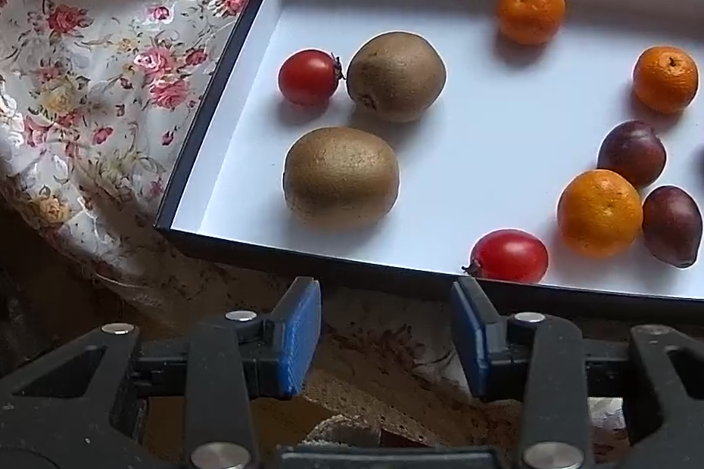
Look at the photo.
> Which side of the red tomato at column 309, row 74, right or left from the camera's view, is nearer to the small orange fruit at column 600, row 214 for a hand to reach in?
right
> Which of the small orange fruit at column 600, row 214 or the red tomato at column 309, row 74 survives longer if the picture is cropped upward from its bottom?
the red tomato
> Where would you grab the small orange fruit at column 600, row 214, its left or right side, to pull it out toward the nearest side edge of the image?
right
